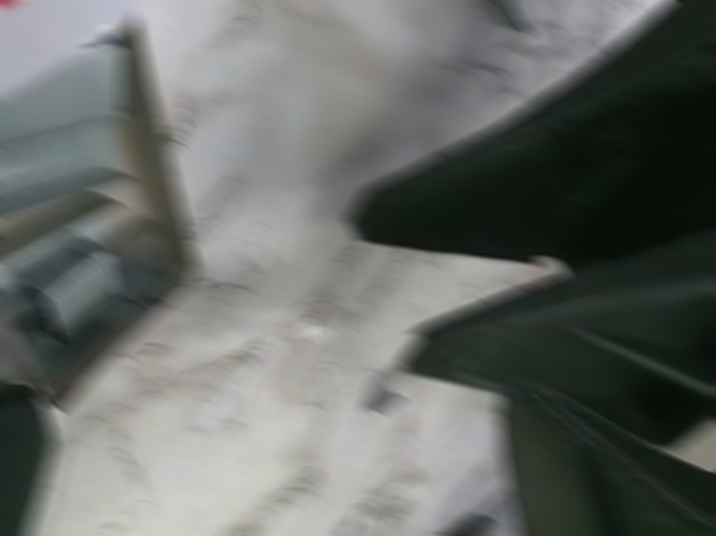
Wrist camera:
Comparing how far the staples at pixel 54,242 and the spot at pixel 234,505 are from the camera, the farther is the spot at pixel 234,505.
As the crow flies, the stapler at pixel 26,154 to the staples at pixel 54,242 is 18 mm.
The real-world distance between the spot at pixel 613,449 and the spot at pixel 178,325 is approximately 106 mm.
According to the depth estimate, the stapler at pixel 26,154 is 119 mm from the camera.
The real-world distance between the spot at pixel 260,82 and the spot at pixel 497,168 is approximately 64 mm.
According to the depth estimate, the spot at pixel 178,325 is 180 mm from the camera.
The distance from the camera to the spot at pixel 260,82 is 170 mm.
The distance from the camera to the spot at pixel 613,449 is 107 mm.
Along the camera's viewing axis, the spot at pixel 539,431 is 128 mm out.
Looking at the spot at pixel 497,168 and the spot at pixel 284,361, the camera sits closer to the spot at pixel 497,168.
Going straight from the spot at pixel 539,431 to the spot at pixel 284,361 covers 118 mm.
